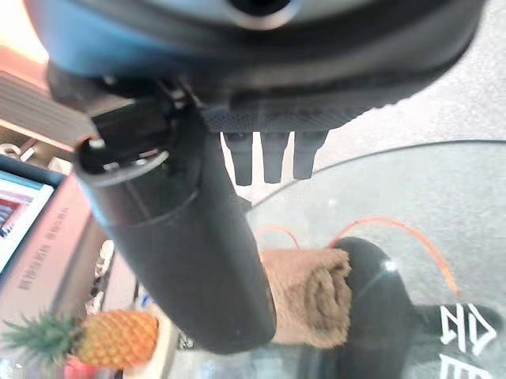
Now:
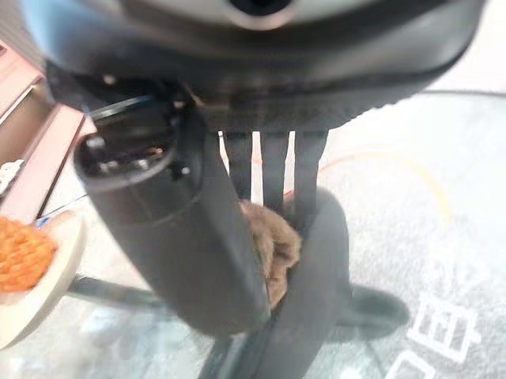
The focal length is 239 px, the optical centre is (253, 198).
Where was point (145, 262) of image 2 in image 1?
on the gripper
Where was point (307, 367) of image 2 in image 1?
out of view
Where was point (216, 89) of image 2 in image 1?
on the gripper
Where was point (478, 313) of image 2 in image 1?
out of view
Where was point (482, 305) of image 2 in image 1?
out of view
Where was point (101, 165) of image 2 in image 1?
on the gripper
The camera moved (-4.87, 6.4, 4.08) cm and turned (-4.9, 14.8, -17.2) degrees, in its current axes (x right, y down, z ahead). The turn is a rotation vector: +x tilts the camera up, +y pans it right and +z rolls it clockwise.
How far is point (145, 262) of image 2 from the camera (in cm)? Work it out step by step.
Match in image 1: it moves with the camera, so can't triangulate
Estimated depth: about 7.4 cm
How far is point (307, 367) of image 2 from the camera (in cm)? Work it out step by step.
Match in image 1: out of view, so can't triangulate
Estimated depth: about 13.9 cm
